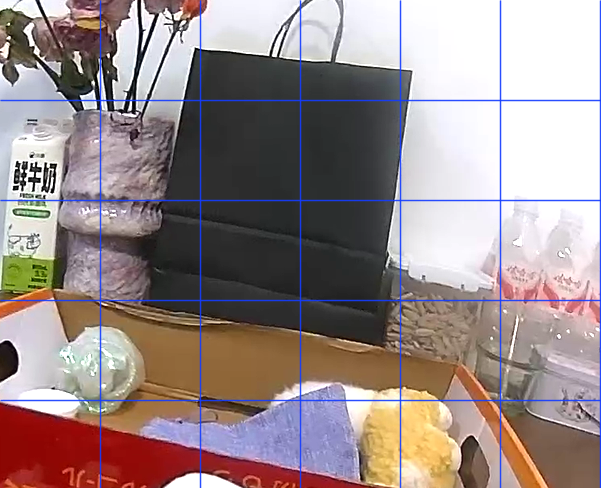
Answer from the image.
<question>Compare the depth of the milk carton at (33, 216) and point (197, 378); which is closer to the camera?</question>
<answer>point (197, 378)</answer>
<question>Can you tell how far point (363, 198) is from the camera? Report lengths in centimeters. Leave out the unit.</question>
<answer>63.8</answer>
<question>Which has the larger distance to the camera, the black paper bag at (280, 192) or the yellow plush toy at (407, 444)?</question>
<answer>black paper bag</answer>
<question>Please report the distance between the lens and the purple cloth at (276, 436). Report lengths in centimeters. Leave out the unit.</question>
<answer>36.1</answer>
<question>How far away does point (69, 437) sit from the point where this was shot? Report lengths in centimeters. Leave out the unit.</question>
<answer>21.9</answer>
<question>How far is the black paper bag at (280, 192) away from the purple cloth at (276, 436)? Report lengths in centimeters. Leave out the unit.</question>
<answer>34.6</answer>
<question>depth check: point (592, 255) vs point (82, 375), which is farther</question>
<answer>point (592, 255)</answer>
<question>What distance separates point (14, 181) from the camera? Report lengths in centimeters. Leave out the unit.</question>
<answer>71.2</answer>
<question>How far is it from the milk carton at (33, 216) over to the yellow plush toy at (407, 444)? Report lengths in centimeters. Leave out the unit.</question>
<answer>58.4</answer>
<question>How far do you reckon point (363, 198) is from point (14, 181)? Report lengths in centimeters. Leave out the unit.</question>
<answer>43.8</answer>
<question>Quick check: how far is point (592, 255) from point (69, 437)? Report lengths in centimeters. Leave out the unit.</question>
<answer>66.9</answer>
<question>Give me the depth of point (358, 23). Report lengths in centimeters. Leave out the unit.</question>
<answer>74.1</answer>
